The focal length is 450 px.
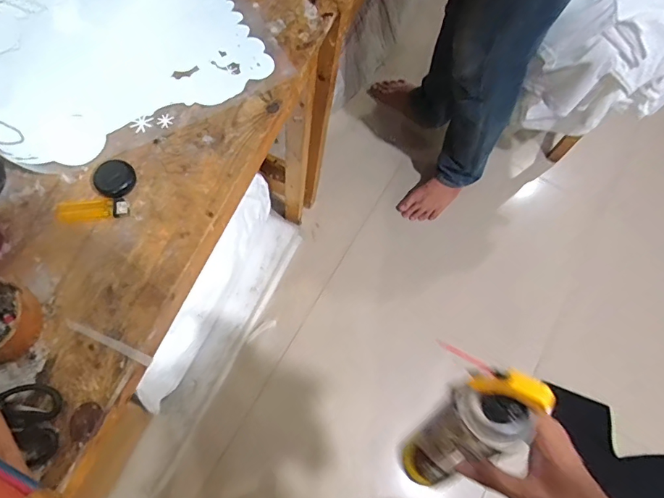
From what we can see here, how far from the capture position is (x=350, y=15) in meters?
0.696

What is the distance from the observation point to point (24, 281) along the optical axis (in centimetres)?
47.7

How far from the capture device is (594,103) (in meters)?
1.057

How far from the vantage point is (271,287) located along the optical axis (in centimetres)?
119.6

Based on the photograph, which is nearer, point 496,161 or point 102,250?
point 102,250

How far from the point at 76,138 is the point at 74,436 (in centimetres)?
34.9

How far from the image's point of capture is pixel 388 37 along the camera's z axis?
144.9cm

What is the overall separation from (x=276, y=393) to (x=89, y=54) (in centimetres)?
88.1

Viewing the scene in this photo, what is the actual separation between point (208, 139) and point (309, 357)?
76.2 cm

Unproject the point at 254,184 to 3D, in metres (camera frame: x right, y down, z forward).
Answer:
(-0.191, -0.156, 1.089)

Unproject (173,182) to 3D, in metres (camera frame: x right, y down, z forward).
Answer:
(-0.194, -0.082, 0.534)

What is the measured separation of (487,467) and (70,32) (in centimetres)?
69.4

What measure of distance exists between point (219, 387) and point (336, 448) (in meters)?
0.330

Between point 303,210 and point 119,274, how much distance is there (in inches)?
32.14

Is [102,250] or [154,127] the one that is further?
[154,127]

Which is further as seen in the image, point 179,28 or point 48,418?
point 179,28

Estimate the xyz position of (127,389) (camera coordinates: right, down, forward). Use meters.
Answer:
(-0.254, 0.174, 0.538)

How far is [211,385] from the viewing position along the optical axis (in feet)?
3.576

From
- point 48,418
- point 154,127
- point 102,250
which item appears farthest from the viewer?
point 154,127

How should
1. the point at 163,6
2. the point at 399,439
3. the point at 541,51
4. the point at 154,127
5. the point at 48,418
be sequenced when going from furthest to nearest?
the point at 399,439 > the point at 541,51 > the point at 163,6 > the point at 154,127 > the point at 48,418

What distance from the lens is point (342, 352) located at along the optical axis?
1178 mm

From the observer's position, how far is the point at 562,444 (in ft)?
1.348

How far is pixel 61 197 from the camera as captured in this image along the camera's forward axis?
0.514m
